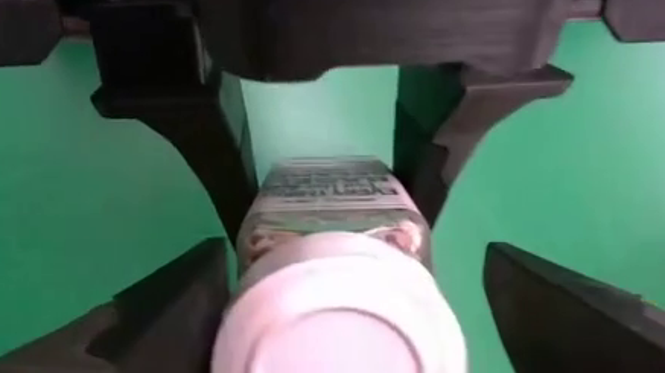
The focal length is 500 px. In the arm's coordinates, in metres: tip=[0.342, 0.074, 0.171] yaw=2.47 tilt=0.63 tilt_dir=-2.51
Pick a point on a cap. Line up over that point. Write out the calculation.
Cap: at (340, 341)
Spot straight below the gripper: (364, 259)
Offset right in the picture ≈ -0.012 m
Offset up in the picture ≈ -0.015 m
Picture right, in the arm's axes = (cos(yaw), sin(yaw)) = (cos(2.47), sin(2.47)) = (-0.783, 0.622)
Picture up, in the arm's axes = (-sin(yaw), cos(yaw)) = (-0.622, -0.783)
Move = offset right × picture right + offset up × picture up = -0.012 × (-0.783, 0.622) + (-0.015) × (-0.622, -0.783) = (0.019, 0.004) m
Goal = tip + move = (0.342, 0.074) + (0.019, 0.004) = (0.361, 0.078) m
Length of the move = √(0.019² + 0.004²) = 0.019 m
Lined up to begin with (within 0.02 m)? 0.019 < 0.02, so yes
